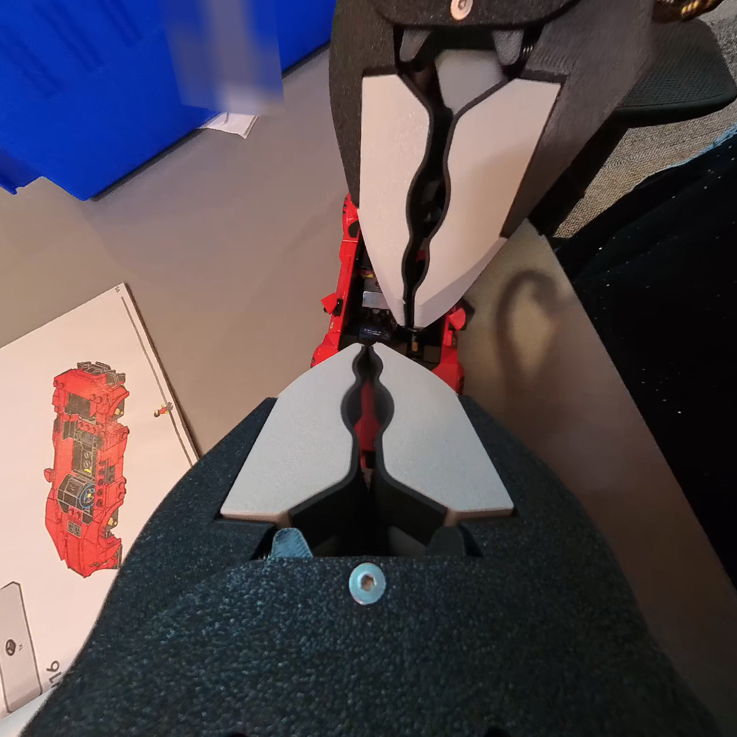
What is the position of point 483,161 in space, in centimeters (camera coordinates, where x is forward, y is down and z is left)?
(10.1, -6.7, -3.7)

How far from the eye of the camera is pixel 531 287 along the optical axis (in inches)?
6.89

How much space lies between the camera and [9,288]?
0.194 meters

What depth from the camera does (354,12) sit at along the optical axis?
0.322 feet

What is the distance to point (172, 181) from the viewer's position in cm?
20.6

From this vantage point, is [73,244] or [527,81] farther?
[73,244]

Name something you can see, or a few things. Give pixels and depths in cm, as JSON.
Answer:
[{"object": "partly built red lego car", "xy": [344, 275], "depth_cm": 15.3}, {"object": "chair", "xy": [678, 80], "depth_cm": 24.4}, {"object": "blue bin", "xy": [99, 80], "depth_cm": 15.9}, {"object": "open instruction booklet", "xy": [99, 379], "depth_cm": 17.7}]

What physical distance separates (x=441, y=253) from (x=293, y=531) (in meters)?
0.105

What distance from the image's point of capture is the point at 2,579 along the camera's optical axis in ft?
0.511

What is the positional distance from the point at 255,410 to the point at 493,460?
0.067m

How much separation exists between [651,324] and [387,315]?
145mm

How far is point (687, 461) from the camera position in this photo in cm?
15.2

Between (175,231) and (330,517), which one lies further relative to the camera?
(175,231)

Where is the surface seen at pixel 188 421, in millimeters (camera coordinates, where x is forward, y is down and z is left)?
(171, 29, 99)

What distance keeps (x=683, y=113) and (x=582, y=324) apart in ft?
0.769

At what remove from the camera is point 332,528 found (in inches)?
2.92

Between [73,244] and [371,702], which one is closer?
[371,702]

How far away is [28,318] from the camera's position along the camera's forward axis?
0.619 ft
